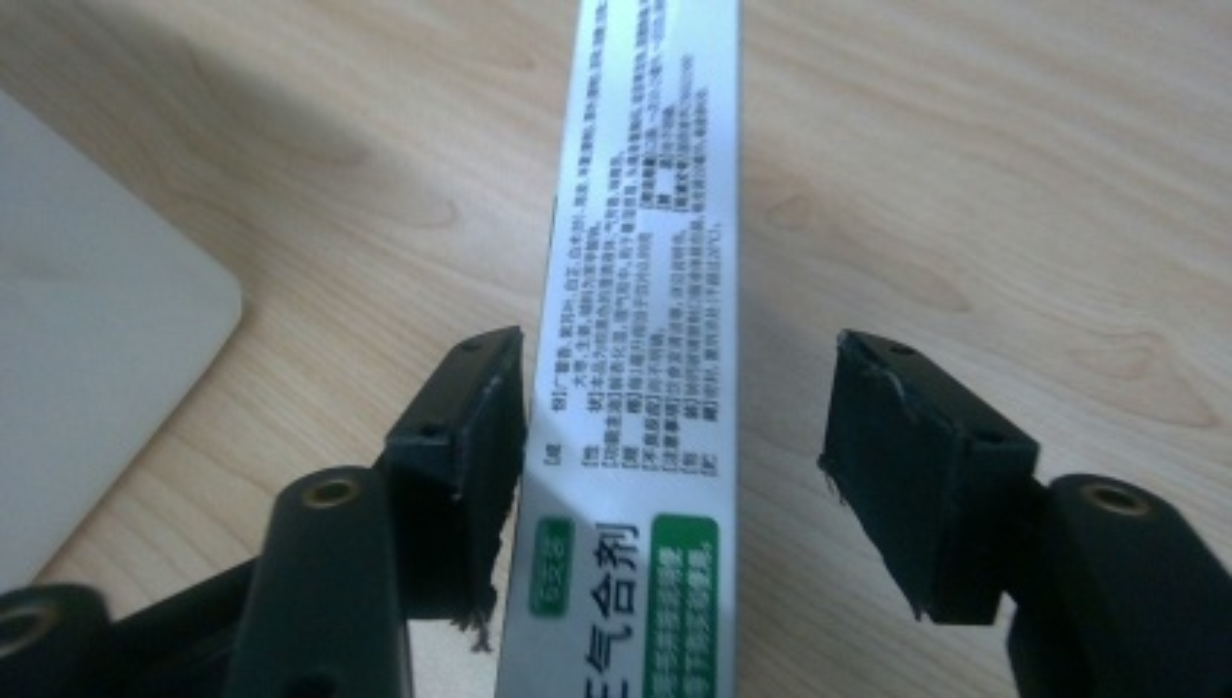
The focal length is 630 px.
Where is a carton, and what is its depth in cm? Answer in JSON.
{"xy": [640, 335], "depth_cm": 8.4}
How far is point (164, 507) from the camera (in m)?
0.174
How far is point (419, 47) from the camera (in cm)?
22.8
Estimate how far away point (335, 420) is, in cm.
18.0
